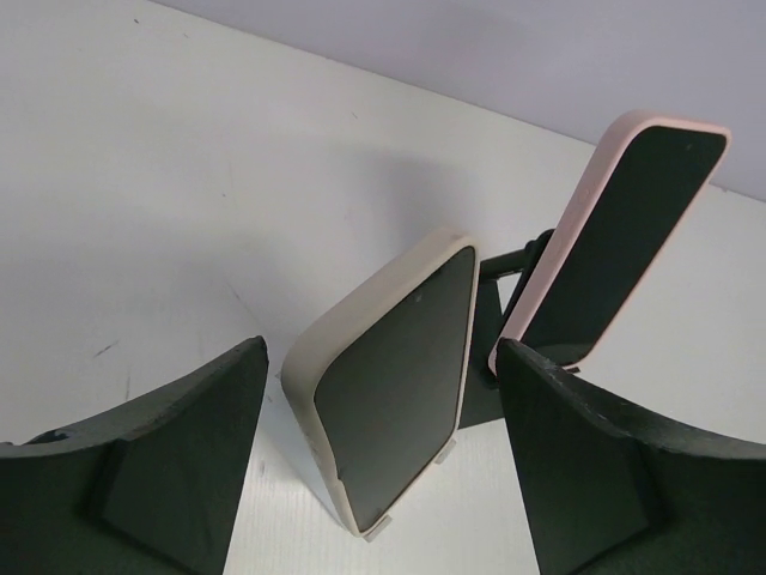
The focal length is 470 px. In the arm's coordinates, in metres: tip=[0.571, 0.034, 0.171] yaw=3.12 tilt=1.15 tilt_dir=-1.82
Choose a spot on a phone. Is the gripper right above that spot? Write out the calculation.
Phone: pixel (652, 161)
Where the gripper would land: (380, 349)
Offset right in the picture: about 0.113 m
Offset up in the picture: about 0.081 m
Picture right, in the arm's axes = (cos(yaw), sin(yaw)) = (cos(3.12), sin(3.12)) = (-1.000, 0.022)
Picture up, in the arm's axes = (-sin(yaw), cos(yaw)) = (-0.022, -1.000)
Move = offset right * picture right + offset up * picture up = 0.113 * (-1.000, 0.022) + 0.081 * (-0.022, -1.000) = (-0.115, -0.079) m
Goal = tip + move = (0.571, 0.034) + (-0.115, -0.079) = (0.456, -0.045) m
Distance to move = sqrt((-0.115)^2 + (-0.079)^2) = 0.140 m
Lined up (within 0.02 m)? 0.140 >= 0.02, so no
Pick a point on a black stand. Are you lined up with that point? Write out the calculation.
Black stand: pixel (482, 407)
Where the gripper would land: (380, 349)
Offset right in the picture: about 0.152 m
Offset up in the picture: about -0.023 m
Picture right, in the arm's axes = (cos(yaw), sin(yaw)) = (cos(3.12), sin(3.12)) = (-1.000, 0.022)
Picture up, in the arm's axes = (-sin(yaw), cos(yaw)) = (-0.022, -1.000)
Move = offset right * picture right + offset up * picture up = 0.152 * (-1.000, 0.022) + (-0.023) * (-0.022, -1.000) = (-0.151, 0.026) m
Goal = tip + move = (0.571, 0.034) + (-0.151, 0.026) = (0.420, 0.060) m
Distance to move = sqrt((-0.151)^2 + 0.026^2) = 0.153 m
Lined up (within 0.02 m)? 0.153 >= 0.02, so no
